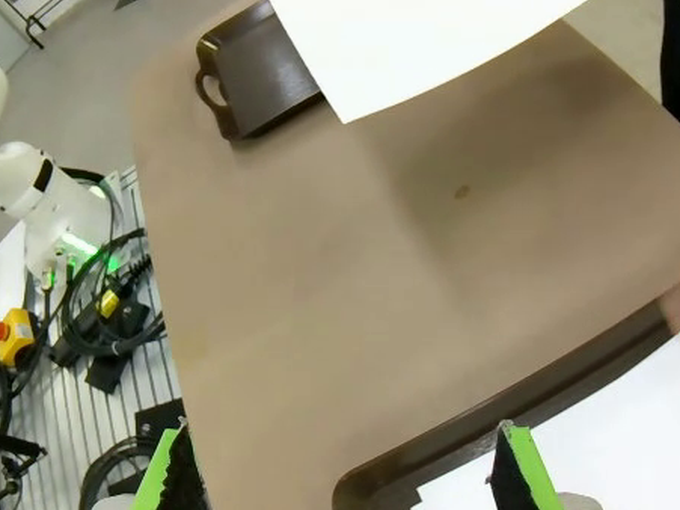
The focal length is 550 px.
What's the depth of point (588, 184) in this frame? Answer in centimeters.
Roughly 48.9 cm.

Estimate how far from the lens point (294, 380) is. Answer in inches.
Roughly 20.1 in.

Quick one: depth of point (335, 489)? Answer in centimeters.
Roughly 41.7 cm.

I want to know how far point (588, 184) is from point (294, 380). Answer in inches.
Roughly 13.4 in.

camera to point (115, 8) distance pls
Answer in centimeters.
Roughly 328.3 cm.

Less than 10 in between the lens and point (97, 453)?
No.

